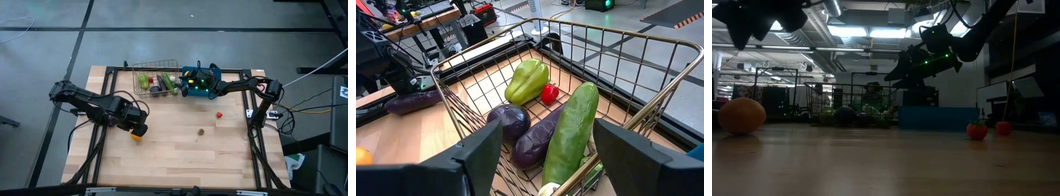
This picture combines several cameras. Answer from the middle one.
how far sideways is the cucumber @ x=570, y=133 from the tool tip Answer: right by 0.036 m
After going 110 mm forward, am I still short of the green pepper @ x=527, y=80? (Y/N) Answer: Y
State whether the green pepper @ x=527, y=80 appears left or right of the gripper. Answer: left
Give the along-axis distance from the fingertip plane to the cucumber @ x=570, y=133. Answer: approximately 0.083 m
